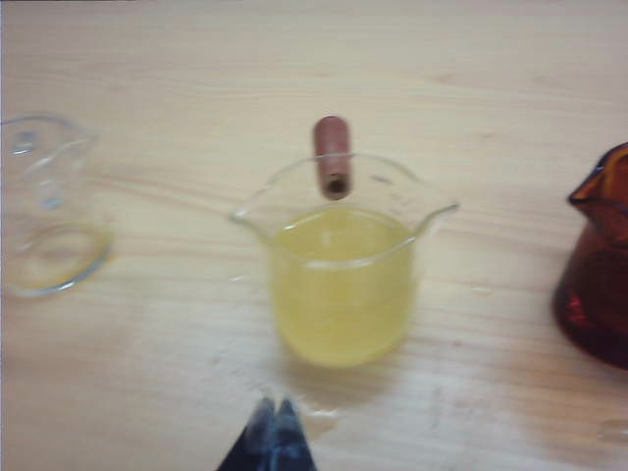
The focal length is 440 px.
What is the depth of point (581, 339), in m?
0.164
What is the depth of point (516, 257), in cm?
20.0
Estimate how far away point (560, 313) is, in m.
0.173
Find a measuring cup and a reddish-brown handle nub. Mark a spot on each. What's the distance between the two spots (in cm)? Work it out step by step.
Measuring cup: at (351, 321), depth ≈ 15.4 cm
Reddish-brown handle nub: at (332, 144), depth ≈ 19.7 cm
Gap in the image plane ≈ 7.0 cm
Depth gap = 19.7 - 15.4 = 4.3 cm
Total distance = sqrt(gap in the image plane^2 + depth gap^2) = sqrt(7.0^2 + 4.3^2) = 8.2 cm
